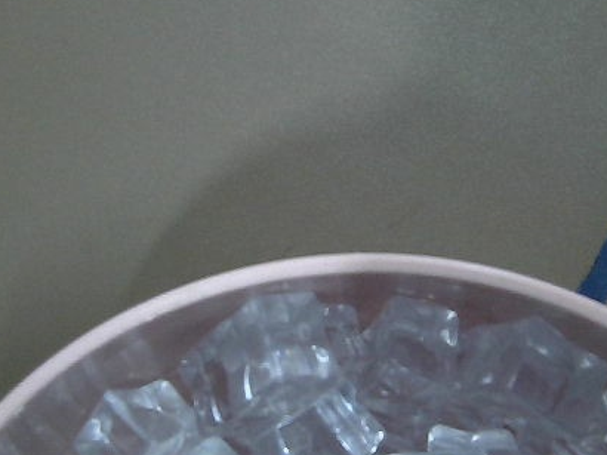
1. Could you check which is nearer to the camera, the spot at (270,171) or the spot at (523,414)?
It looks like the spot at (523,414) is nearer.
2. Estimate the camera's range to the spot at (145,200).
About 22.8 cm from the camera.
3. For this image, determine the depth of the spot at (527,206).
Approximately 22.1 cm.
